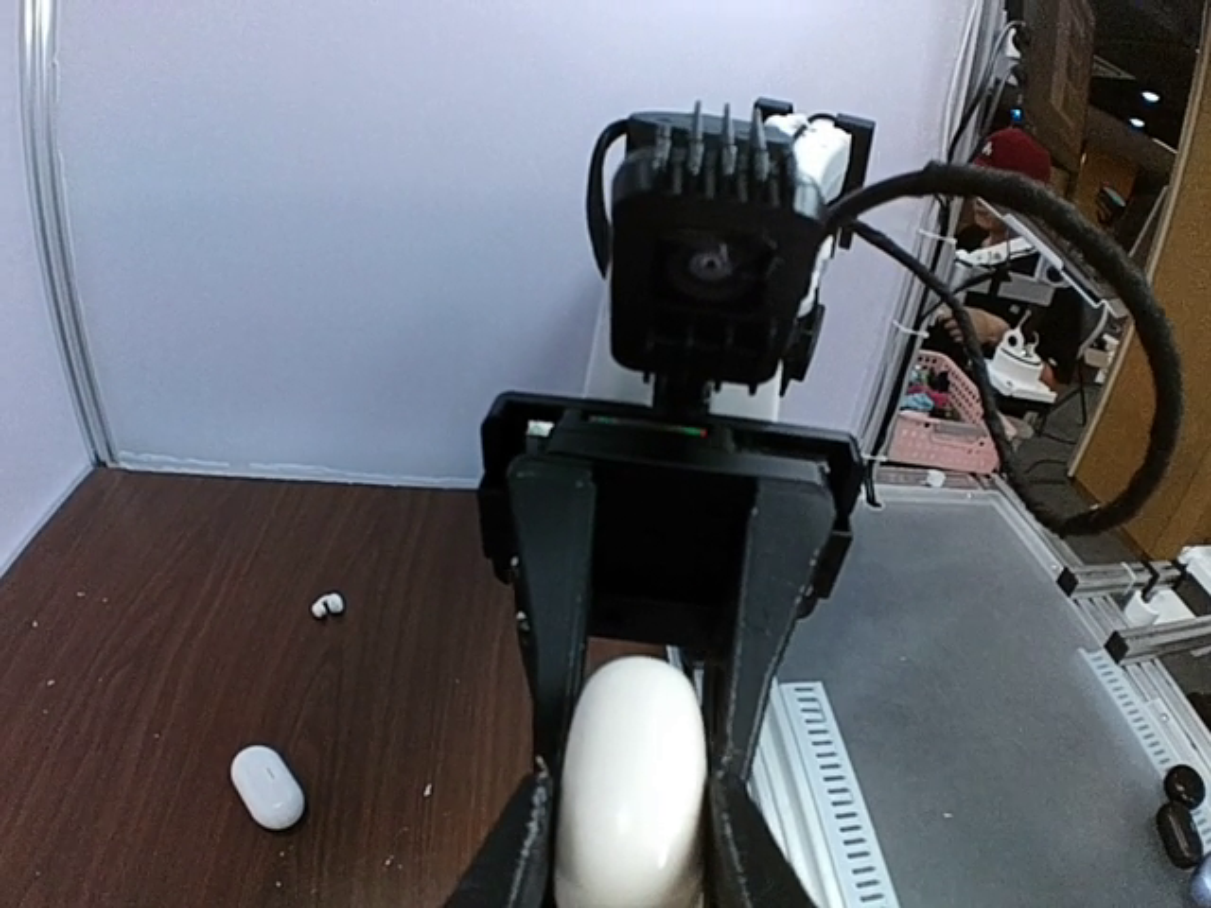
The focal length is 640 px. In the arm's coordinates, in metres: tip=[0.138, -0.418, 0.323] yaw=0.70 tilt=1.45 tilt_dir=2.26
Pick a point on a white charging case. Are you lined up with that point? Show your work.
White charging case: at (267, 785)
Where the gripper would land if lowered straight down: (629, 803)
Gap right in the picture ≈ -0.212 m
Gap up in the picture ≈ 0.132 m
Picture right, in the arm's axes = (cos(yaw), sin(yaw)) = (cos(0.70), sin(0.70)) = (0.765, 0.644)
Picture up, in the arm's axes = (-sin(yaw), cos(yaw)) = (-0.644, 0.765)
Move = gap right × picture right + gap up × picture up = -0.212 × (0.765, 0.644) + 0.132 × (-0.644, 0.765) = (-0.247, -0.036) m
Goal = tip + move = (0.138, -0.418) + (-0.247, -0.036) = (-0.109, -0.454) m
Length of the move = √((-0.247)² + (-0.036)²) = 0.250 m
Lined up (within 0.02 m)? 0.250 ≥ 0.02, so no
